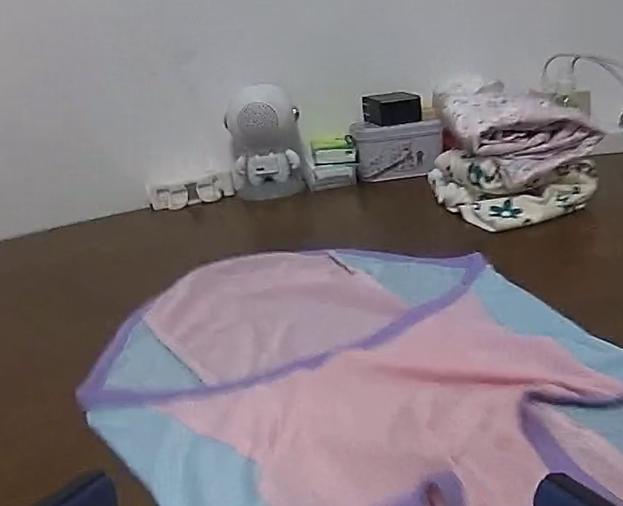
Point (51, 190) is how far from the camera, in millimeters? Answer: That's 757 millimeters.
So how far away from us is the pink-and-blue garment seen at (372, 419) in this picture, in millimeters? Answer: It's 311 millimeters away.
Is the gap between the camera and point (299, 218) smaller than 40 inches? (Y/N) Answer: Y
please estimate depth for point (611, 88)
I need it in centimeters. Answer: It's roughly 76.0 centimeters from the lens.
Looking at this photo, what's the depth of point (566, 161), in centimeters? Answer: I'd estimate 56.0 centimeters.
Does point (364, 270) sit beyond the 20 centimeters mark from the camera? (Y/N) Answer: Y
